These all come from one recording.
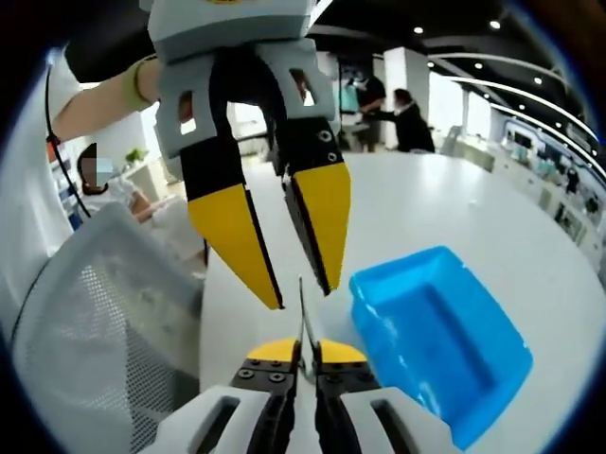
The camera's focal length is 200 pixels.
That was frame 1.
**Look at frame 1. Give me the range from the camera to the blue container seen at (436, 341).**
14.8 cm.

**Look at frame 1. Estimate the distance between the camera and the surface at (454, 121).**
303.3 cm.

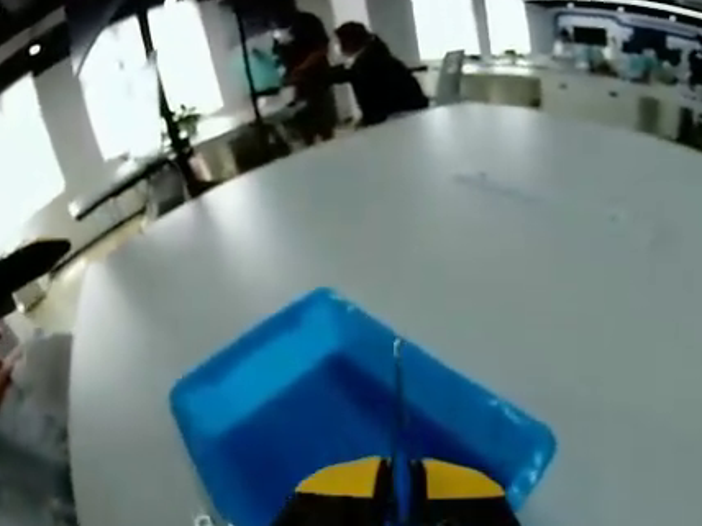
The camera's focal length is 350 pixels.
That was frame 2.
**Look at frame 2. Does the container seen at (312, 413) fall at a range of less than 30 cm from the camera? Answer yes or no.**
Yes.

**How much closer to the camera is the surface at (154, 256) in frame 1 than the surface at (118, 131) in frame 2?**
287.7 cm.

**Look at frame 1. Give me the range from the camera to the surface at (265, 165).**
64.0 cm.

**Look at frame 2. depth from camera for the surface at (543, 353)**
19.9 cm.

